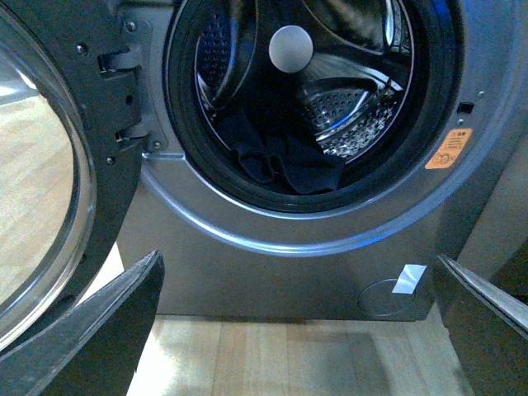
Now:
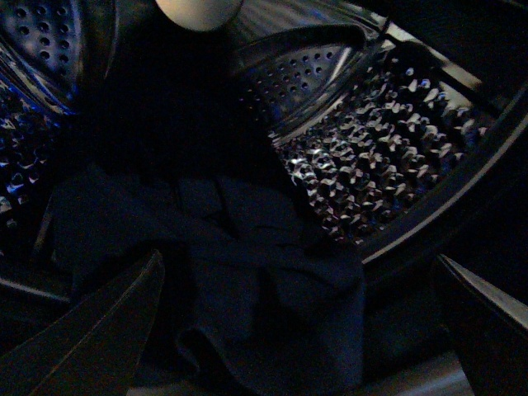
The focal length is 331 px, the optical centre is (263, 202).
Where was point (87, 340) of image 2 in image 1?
on the gripper
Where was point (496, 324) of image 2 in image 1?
on the gripper
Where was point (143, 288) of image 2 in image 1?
on the gripper
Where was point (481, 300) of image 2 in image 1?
on the gripper
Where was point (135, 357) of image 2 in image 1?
on the gripper
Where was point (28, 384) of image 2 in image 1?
on the gripper
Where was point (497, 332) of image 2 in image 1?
on the gripper
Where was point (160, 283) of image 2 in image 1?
on the gripper
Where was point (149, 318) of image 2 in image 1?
on the gripper
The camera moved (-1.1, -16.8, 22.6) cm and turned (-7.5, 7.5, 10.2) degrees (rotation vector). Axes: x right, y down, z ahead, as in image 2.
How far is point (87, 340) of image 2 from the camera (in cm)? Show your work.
Match in image 1: it moves with the camera, so can't triangulate
Depth by eye ≈ 6.7 cm
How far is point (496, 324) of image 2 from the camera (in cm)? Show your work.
Match in image 1: it moves with the camera, so can't triangulate
Depth by eye ≈ 7.5 cm
